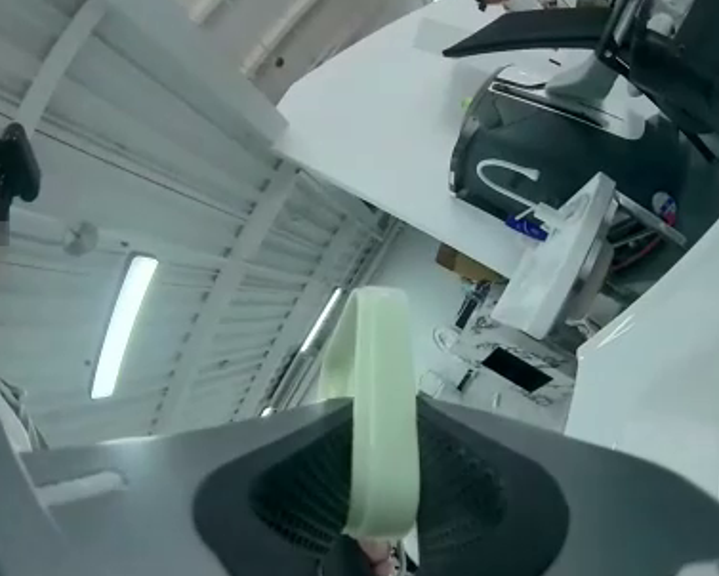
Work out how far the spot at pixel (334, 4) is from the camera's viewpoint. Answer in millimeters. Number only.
4508
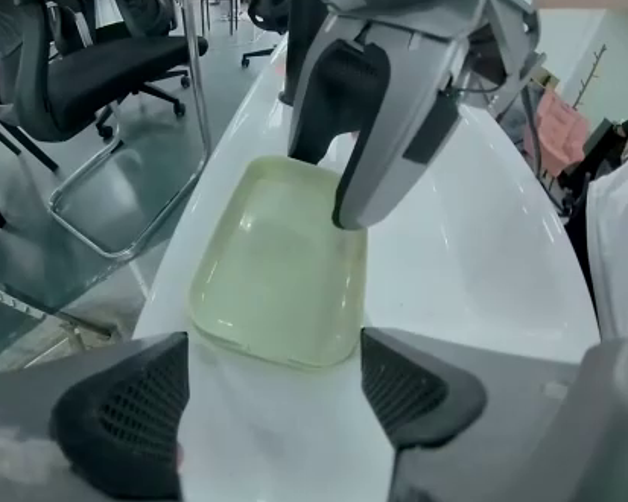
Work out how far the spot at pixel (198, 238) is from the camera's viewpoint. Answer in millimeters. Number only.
123
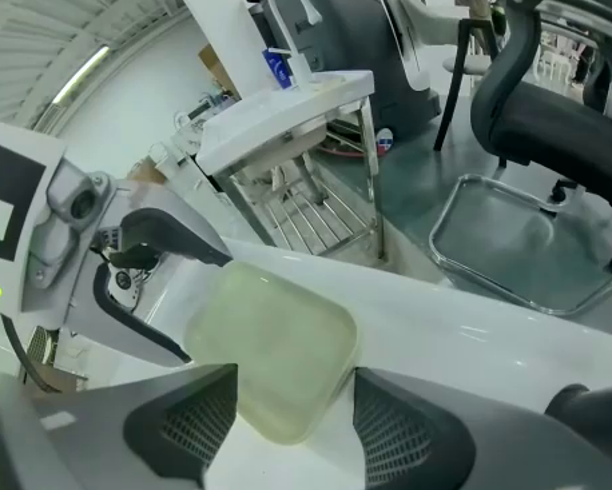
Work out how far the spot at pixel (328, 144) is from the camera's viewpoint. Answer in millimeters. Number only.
1114
